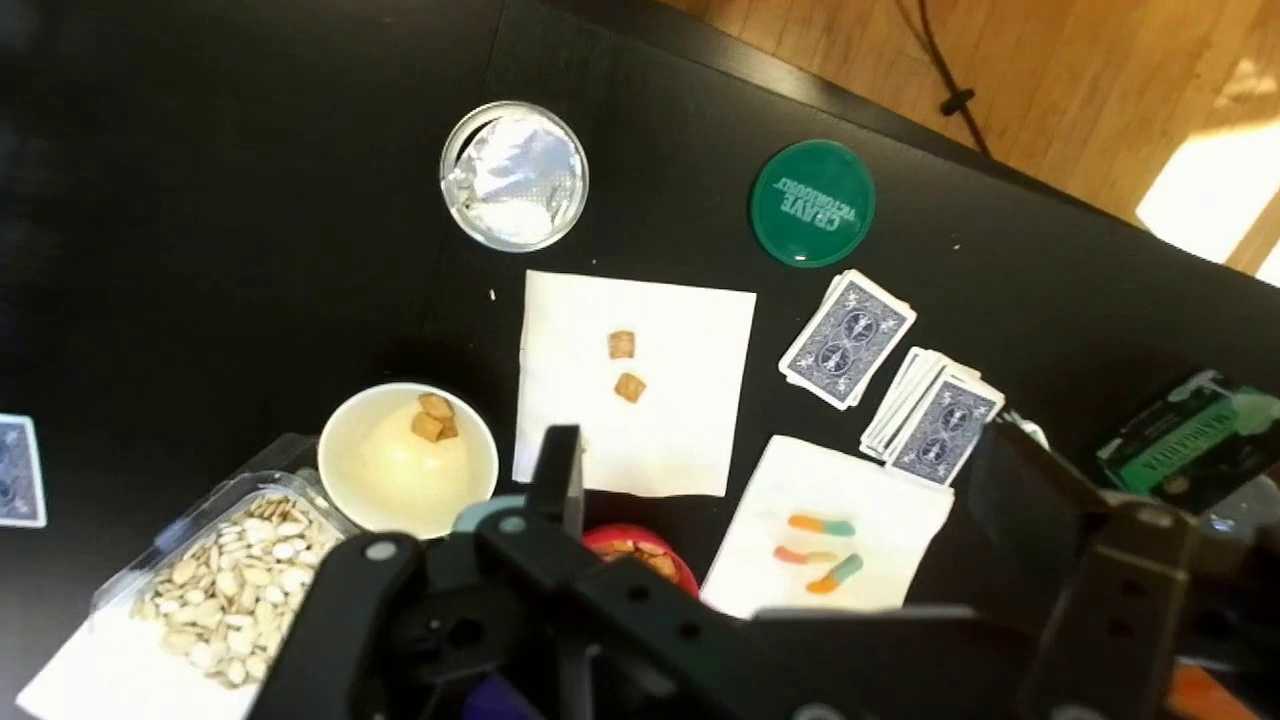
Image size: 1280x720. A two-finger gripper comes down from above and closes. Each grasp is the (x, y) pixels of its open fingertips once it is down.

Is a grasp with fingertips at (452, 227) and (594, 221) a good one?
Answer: Yes

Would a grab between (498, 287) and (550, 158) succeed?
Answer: No

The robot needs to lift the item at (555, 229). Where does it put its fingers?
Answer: [[533, 94], [571, 238]]

